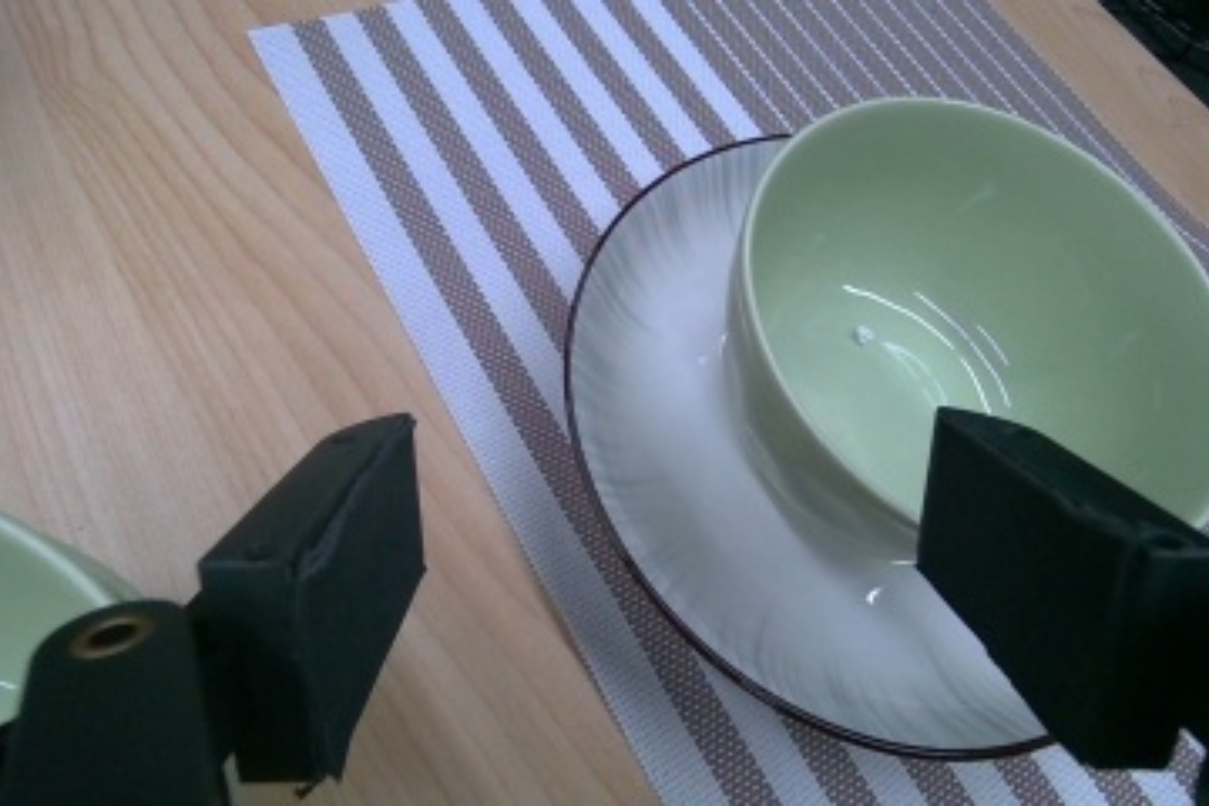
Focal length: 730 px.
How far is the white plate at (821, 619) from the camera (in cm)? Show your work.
Actual size ≈ 15.3 cm
Opposite edges: (635, 202), (879, 748)
Size in the image = √((879 − 635)² + (748 − 202)²) = 598 px
Distance from the camera = focal length × actual size / size in the image = 730 × 15.3 / 598 = 18.7 cm
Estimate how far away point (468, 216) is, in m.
0.235
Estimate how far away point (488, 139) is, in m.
0.250
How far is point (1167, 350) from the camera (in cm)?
18.3
